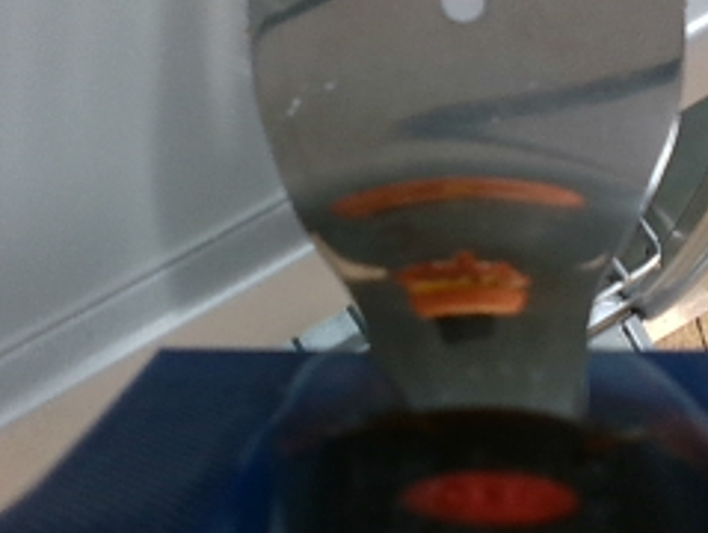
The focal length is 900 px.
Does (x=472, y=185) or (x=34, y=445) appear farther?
(x=34, y=445)

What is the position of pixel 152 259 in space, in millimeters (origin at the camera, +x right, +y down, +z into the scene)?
(-31, -1, 139)

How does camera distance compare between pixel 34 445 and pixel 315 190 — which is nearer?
pixel 315 190

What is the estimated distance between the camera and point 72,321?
13.8cm

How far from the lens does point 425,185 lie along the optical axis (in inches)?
3.64

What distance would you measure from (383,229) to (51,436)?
0.242ft

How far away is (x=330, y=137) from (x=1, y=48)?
0.254 ft

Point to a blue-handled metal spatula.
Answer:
(469, 131)

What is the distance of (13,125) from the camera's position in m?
0.142

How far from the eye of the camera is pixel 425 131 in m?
0.092

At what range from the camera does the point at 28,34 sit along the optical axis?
0.147 metres

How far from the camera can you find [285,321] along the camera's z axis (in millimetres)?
151

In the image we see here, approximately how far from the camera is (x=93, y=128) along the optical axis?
143 mm

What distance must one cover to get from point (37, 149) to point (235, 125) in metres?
0.030

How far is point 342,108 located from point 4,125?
72 millimetres

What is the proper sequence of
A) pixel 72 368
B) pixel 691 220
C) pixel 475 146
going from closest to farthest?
1. pixel 475 146
2. pixel 72 368
3. pixel 691 220

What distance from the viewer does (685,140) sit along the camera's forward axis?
0.765 feet

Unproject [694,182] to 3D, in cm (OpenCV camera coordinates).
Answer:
(9.2, -2.3, 24.4)
